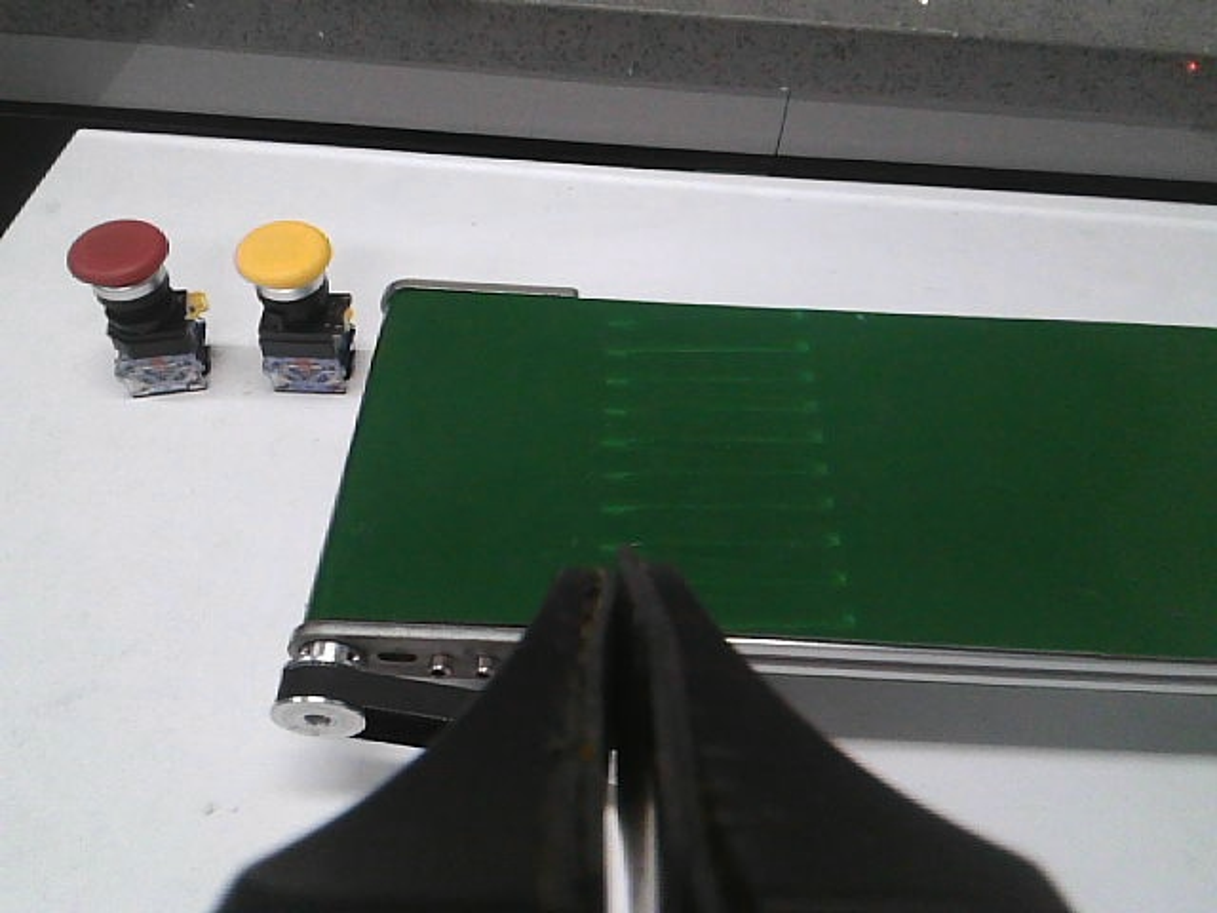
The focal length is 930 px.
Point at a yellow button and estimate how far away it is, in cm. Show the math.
Location: (280, 255)
Edges: (236, 254), (329, 254)
Size in pixels = 329 - 236 = 93 px
Real size ~ 3.7 cm
Depth = focal length * real size / size in pixels = 930 * 3.7 / 93 = 37.0 cm
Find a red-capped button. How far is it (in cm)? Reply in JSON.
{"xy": [116, 255], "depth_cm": 37.7}
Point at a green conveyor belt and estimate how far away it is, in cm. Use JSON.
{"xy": [850, 476], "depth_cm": 33.4}
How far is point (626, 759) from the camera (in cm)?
10.8
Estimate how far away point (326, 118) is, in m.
0.552
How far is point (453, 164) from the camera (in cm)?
54.8
